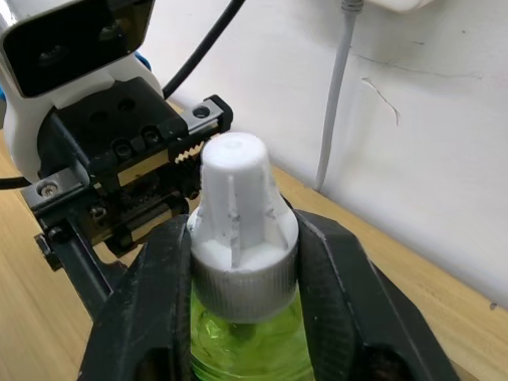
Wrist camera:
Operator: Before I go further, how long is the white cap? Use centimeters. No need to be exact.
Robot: My estimate is 4 cm.
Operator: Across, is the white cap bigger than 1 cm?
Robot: Yes.
